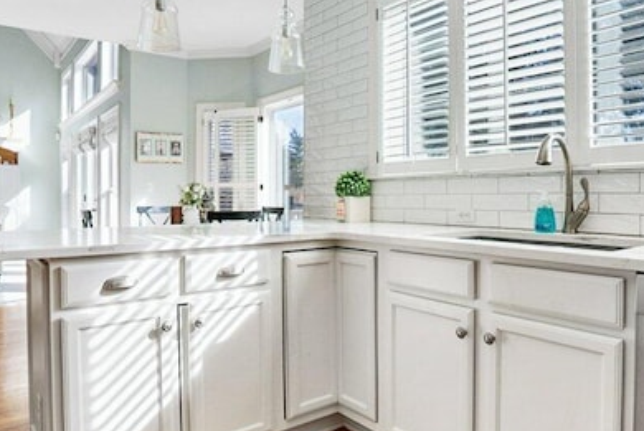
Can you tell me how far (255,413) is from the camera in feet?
7.02

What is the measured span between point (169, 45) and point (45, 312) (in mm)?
1058

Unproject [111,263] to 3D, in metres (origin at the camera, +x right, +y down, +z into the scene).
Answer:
(-0.67, 0.15, 1.78)

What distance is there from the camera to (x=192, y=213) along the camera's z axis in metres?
2.99

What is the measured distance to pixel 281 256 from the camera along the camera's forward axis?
7.18 ft

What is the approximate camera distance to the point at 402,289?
2.00 m

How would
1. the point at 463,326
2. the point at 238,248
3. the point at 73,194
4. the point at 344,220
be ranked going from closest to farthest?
the point at 463,326 → the point at 238,248 → the point at 344,220 → the point at 73,194

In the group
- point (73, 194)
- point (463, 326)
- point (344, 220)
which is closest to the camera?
point (463, 326)

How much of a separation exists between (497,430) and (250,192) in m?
5.19

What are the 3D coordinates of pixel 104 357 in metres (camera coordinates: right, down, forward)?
(-0.70, 0.46, 1.79)

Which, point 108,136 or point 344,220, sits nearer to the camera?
point 344,220

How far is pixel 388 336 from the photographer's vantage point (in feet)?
6.80

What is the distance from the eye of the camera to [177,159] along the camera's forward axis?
268 inches

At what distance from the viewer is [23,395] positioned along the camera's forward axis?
3.04m

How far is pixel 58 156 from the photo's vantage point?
33.7 ft

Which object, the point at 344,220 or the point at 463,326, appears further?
the point at 344,220

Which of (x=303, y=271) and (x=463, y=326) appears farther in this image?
(x=303, y=271)

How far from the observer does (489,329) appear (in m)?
1.66

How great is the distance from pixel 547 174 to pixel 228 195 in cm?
508

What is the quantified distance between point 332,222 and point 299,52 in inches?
43.6

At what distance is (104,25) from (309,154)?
10.00 ft

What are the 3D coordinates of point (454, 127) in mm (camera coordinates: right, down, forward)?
(642, -420, 2472)

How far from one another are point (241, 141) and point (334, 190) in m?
3.51
